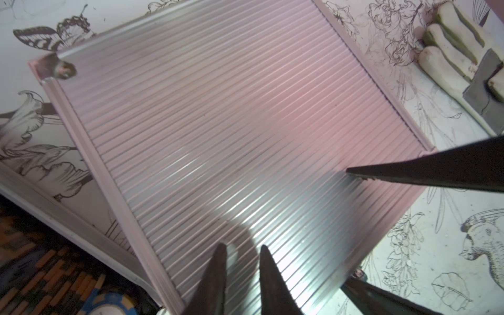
gripper-frame offset to the closed case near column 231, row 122 (cm)? left: 0.9 centimeters / up: 5.3 centimeters / forward: 4.9 centimeters
